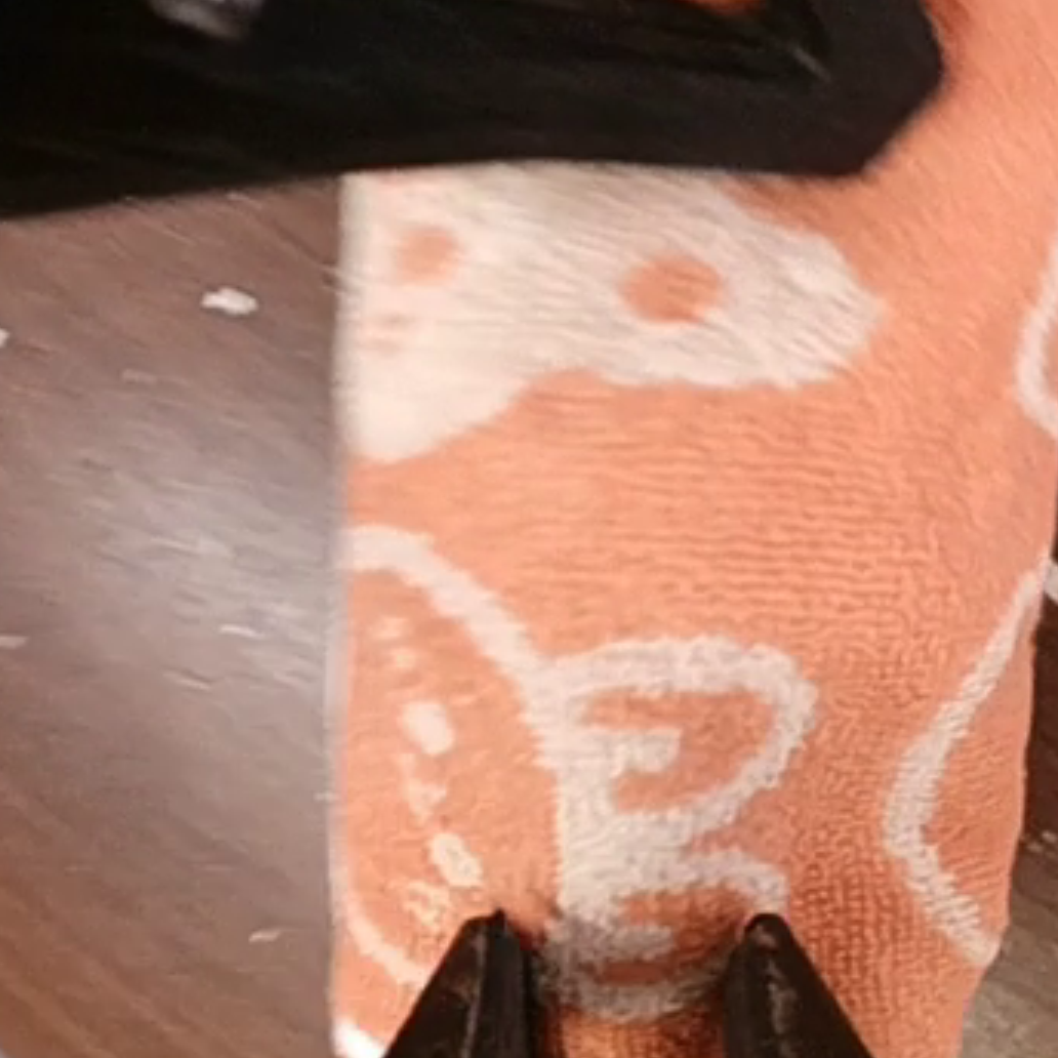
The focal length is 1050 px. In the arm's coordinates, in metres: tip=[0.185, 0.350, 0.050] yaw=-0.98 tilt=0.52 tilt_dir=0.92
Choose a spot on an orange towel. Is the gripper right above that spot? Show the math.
Orange towel: at (705, 447)
Where the gripper would land: (626, 961)
Gap right in the picture ≈ 0.009 m
Gap up in the picture ≈ 0.051 m
Picture right, in the arm's axes = (cos(yaw), sin(yaw)) = (cos(-0.98), sin(-0.98)) = (0.557, -0.830)
Picture up, in the arm's axes = (-sin(yaw), cos(yaw)) = (0.830, 0.557)
Move = gap right · picture right + gap up · picture up = 0.009 · (0.557, -0.830) + 0.051 · (0.830, 0.557) = (0.047, 0.021) m
Target = tip + move = (0.185, 0.350) + (0.047, 0.021) = (0.232, 0.371) m
Length of the move = √(0.047² + 0.021²) = 0.051 m
Lined up (within 0.02 m)? 0.051 ≥ 0.02, so no
